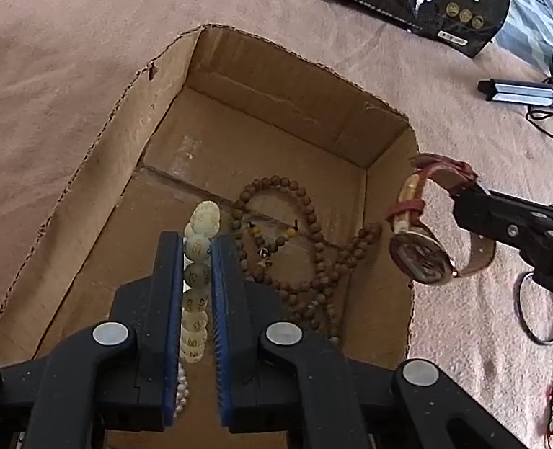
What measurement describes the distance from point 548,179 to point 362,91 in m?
0.314

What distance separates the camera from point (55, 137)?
256mm

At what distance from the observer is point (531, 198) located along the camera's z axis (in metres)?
0.419

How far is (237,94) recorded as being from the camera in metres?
0.308

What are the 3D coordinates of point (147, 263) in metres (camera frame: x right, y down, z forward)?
(-0.071, 0.023, 0.244)

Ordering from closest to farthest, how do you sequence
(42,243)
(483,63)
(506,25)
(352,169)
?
(42,243) < (352,169) < (483,63) < (506,25)

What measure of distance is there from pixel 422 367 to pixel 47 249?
15.8 centimetres

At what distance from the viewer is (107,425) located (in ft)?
0.237

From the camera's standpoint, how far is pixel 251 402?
2.96 inches

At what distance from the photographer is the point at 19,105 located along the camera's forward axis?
25.4 centimetres

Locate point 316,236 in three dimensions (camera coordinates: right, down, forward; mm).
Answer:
(26, 8, 289)

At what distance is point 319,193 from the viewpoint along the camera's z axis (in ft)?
1.018

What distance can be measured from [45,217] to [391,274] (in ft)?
0.662

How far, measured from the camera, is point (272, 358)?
0.083 metres

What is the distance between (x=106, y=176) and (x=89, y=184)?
22 mm

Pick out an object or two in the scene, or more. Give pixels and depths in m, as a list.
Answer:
- red-strapped watch [416, 249]: 0.187 m

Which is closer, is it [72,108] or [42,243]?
[42,243]

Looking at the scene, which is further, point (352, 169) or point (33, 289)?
point (352, 169)
